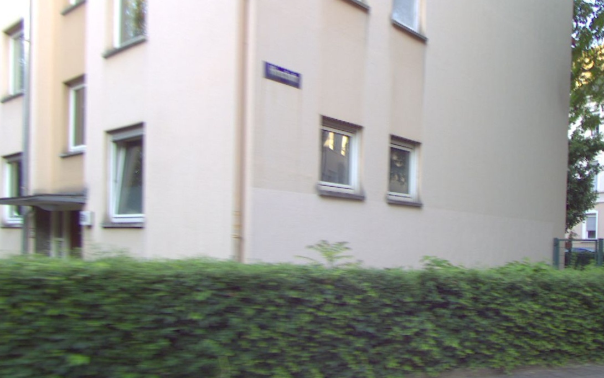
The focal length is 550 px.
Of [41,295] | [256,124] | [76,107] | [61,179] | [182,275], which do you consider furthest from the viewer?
[76,107]

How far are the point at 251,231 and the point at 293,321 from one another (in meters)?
2.19

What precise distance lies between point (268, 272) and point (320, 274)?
50 cm

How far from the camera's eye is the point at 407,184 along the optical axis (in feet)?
31.4

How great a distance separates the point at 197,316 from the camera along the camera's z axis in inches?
180

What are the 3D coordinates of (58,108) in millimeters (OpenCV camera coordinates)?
(-4926, -1544, 11855)

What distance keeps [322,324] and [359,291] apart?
0.50 metres

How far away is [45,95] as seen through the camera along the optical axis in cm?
1226

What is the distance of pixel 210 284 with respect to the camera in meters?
4.61

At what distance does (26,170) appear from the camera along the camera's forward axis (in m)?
12.2

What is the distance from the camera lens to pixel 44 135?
479 inches

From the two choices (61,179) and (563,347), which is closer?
(563,347)

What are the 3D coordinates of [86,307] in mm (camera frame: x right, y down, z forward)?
(-1640, 875, 4264)

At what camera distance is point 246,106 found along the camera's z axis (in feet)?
22.8

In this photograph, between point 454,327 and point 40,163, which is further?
point 40,163

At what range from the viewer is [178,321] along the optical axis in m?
4.67

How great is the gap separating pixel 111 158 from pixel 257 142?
3887 mm

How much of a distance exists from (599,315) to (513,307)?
1.49 m

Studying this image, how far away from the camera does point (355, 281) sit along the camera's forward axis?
5168mm

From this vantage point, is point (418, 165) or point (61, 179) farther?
point (61, 179)

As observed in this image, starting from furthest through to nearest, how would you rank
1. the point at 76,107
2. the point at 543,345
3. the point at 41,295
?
1. the point at 76,107
2. the point at 543,345
3. the point at 41,295

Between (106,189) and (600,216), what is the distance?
3464 centimetres

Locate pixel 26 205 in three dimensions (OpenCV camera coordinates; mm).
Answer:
(-5791, 365, 12112)
